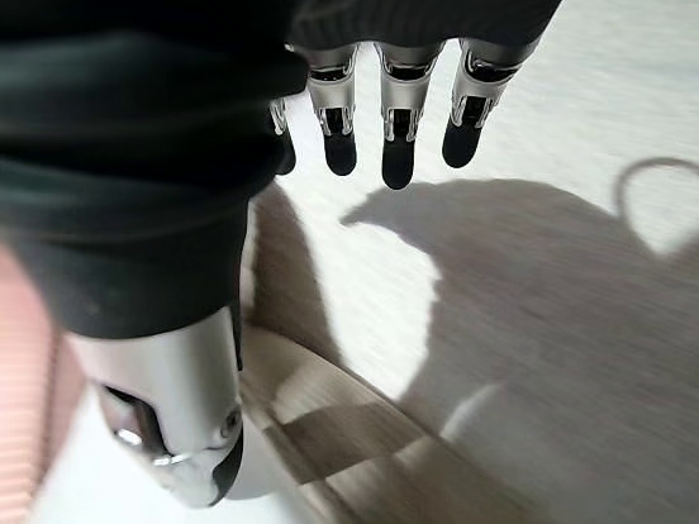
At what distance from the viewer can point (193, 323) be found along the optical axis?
66 mm

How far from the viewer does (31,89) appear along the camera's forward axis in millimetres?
42

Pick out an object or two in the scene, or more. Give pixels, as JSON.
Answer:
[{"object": "white bedding", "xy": [593, 204]}]

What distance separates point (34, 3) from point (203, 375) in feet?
0.185

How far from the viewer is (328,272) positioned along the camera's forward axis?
0.289m

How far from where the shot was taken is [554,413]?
0.642 feet

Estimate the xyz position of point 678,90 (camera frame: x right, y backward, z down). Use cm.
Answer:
(16.9, -20.9, -8.8)

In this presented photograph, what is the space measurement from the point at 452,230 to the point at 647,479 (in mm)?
152

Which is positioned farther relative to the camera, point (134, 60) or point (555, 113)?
point (555, 113)

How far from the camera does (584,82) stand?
0.772 feet

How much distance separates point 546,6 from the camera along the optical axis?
78 mm

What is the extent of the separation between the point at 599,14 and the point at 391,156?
0.559 ft

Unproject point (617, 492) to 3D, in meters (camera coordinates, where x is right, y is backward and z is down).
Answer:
(0.118, -0.175, 0.102)

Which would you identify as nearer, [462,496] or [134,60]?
[134,60]

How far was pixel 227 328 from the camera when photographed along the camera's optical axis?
7.3 centimetres

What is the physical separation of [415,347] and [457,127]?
12.9 centimetres

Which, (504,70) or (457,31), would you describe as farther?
(504,70)

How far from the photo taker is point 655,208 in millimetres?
200
